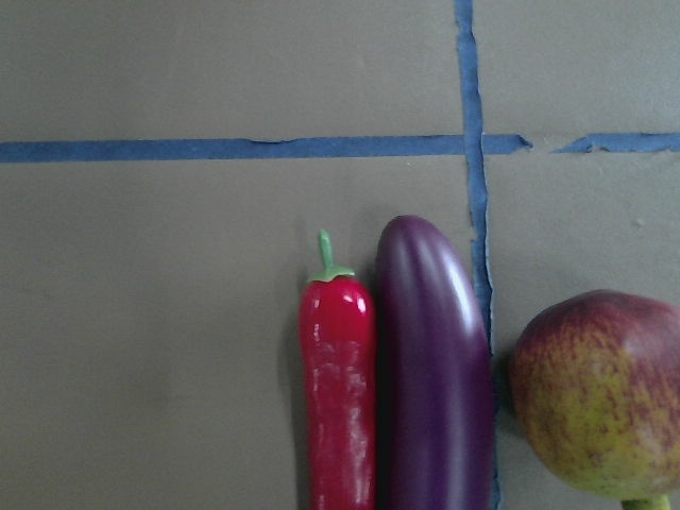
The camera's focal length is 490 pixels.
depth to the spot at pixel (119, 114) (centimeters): 23
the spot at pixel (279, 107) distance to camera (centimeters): 24
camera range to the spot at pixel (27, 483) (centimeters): 21
